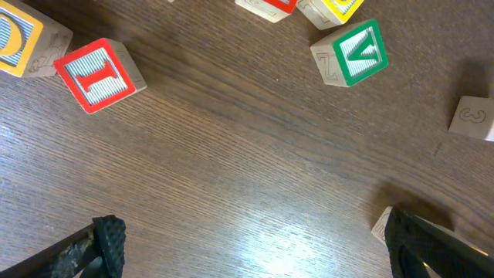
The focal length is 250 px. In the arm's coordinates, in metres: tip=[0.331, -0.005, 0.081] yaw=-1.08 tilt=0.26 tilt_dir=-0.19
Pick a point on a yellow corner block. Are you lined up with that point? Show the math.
Yellow corner block: at (12, 47)
Where the gripper would land: (224, 153)
Offset right in the image: about -0.102 m
Offset up in the image: about 0.067 m
Image right, in the arm's axes = (cos(yaw), sin(yaw)) = (cos(-1.08), sin(-1.08)) = (0.471, -0.882)
Image up, in the arm's axes = (-sin(yaw), cos(yaw)) = (0.882, 0.471)
Move = offset right * image right + offset up * image up = -0.102 * (0.471, -0.882) + 0.067 * (0.882, 0.471) = (0.011, 0.122) m
New position = tip + move = (0.331, -0.005) + (0.011, 0.122) = (0.342, 0.117) m
Distance to move = sqrt(0.011^2 + 0.122^2) = 0.122 m
Lined up (within 0.02 m)? 0.122 >= 0.02, so no
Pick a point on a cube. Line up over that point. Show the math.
Cube: at (349, 53)
Where the gripper would land: (224, 153)
Offset right in the image: about 0.072 m
Offset up in the image: about 0.069 m
Image right, in the arm's axes = (cos(yaw), sin(yaw)) = (cos(-1.08), sin(-1.08)) = (0.471, -0.882)
Image up, in the arm's axes = (-sin(yaw), cos(yaw)) = (0.882, 0.471)
Move = offset right * image right + offset up * image up = 0.072 * (0.471, -0.882) + 0.069 * (0.882, 0.471) = (0.095, -0.031) m
New position = tip + move = (0.331, -0.005) + (0.095, -0.031) = (0.426, -0.036) m
Distance to move = sqrt(0.095^2 + (-0.031)^2) = 0.100 m
Already lined up (within 0.02 m)? 0.100 >= 0.02, so no
